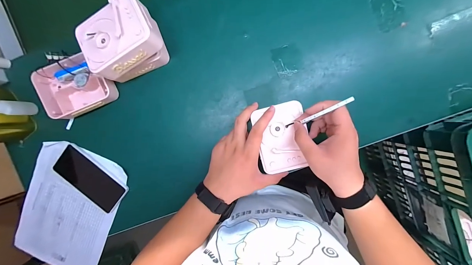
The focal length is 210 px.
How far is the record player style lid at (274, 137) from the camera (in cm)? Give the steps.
Edge pixels: (274, 105), (289, 171)
Real size across the view: about 12.7 cm
Size in the image = sqrt((289 - 274)^2 + (171 - 105)^2) = 68 px
Distance = focal length * real size / size in the image = 210 * 12.7 / 68 = 39.2 cm
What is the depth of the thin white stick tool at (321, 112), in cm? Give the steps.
Edge pixels: (287, 127), (354, 98)
Real size across the view: about 12.2 cm
Size in the image = sqrt((354 - 287)^2 + (127 - 98)^2) = 73 px
Distance = focal length * real size / size in the image = 210 * 12.2 / 73 = 35.1 cm
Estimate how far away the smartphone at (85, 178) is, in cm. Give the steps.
Edge pixels: (60, 156), (117, 202)
Real size across the view: about 16.3 cm
Size in the image = sqrt((117 - 60)^2 + (202 - 156)^2) = 73 px
Distance = focal length * real size / size in the image = 210 * 16.3 / 73 = 46.9 cm
